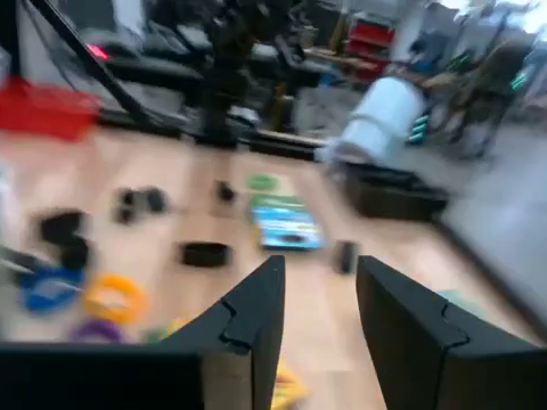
Operator: Checking: how far is the surface at (241, 55) from my camera right now, in metres? No need to be exact.
Robot: 0.63 m
Operator: Estimate the true distance between the surface at (108, 60) and the surface at (220, 144). (Unit: metres) No need to be exact.
Robot: 0.48 m
Operator: Determine whether the surface at (261, 160) or the surface at (229, 199) is closer to the camera.
Robot: the surface at (229, 199)
Operator: Estimate the real-world distance between the surface at (229, 199) and the surface at (241, 55). (Unit: metres) No need to be exact.
Robot: 0.27 m
Operator: If you measured straight from the surface at (539, 30) to the surface at (503, 100) with a ruler, what would you get, in metres? No need to be exact.
Robot: 0.85 m
